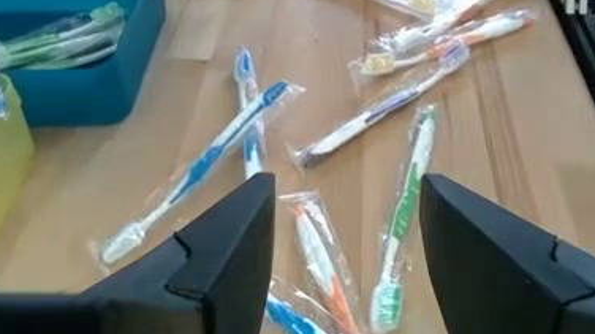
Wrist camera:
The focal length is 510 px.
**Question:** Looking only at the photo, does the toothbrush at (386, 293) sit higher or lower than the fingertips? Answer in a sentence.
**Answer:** The toothbrush at (386, 293) is lower in the photo.

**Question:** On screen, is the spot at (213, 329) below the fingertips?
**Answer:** Yes.

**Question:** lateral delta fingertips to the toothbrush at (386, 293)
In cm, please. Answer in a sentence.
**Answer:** The left/right displacement of the toothbrush at (386, 293) relative to the tool tip is 4.2 cm right.

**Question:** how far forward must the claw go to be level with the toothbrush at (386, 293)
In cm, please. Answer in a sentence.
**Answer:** Along the tool axis, the toothbrush at (386, 293) sits beyond the tool tip by 15.4 cm.

